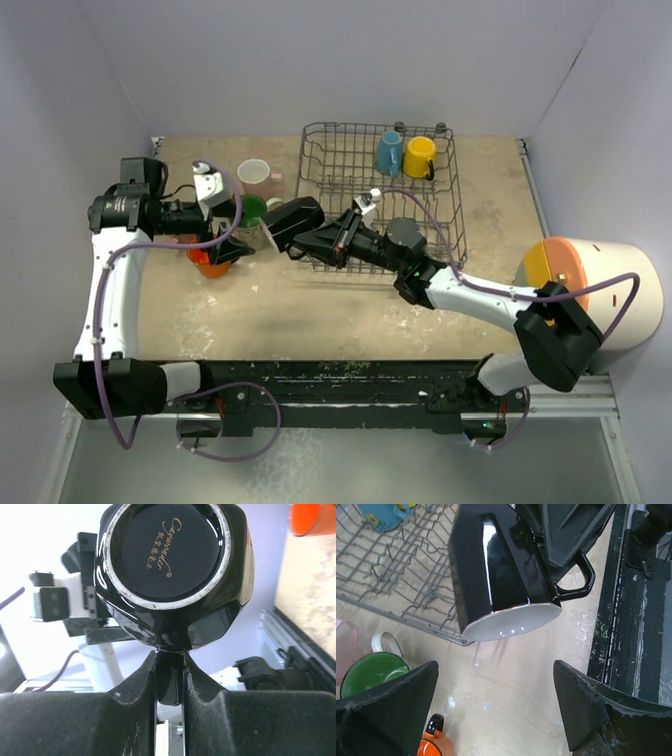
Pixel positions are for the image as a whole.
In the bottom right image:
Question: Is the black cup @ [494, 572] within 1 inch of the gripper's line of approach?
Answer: No.

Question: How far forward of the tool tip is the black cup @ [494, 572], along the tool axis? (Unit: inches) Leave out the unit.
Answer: 1.5

